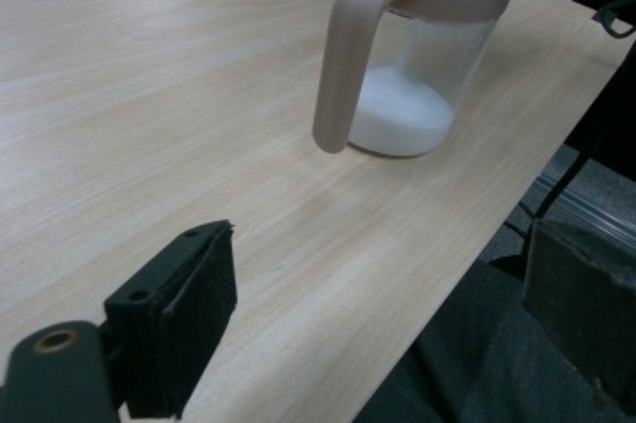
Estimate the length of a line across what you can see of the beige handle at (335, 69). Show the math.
True size ≈ 1.6 cm
Edge pixels: (322, 66), (361, 77)
Size in the image = sqrt((361 - 322)^2 + (77 - 66)^2) = 41 px
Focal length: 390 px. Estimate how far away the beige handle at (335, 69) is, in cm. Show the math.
Depth = focal length * true size / size in the image = 390 * 1.6 / 41 = 15.2 cm
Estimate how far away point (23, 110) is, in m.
0.19
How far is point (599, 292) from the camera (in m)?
0.07
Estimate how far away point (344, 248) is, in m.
0.17
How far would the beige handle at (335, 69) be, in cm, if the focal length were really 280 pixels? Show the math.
Depth = focal length * true size / size in the image = 280 * 1.6 / 41 = 10.9 cm
